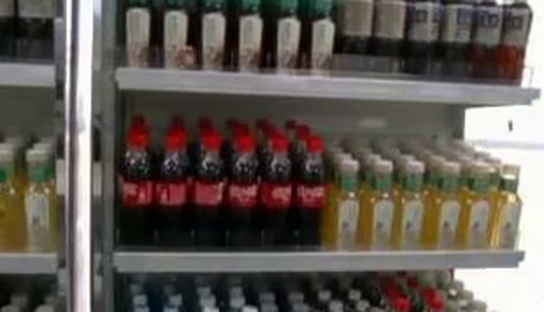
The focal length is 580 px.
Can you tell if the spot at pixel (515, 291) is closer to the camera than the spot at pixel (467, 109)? No.
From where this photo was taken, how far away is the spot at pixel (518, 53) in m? Roughly 1.30 metres.
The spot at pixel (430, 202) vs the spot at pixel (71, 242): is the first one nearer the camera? No.
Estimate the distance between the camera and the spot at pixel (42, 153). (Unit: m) Roughly 1.12 metres.
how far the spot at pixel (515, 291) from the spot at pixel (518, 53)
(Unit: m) Roughly 0.99 metres.
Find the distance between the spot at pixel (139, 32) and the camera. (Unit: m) Roughly 1.14 metres.
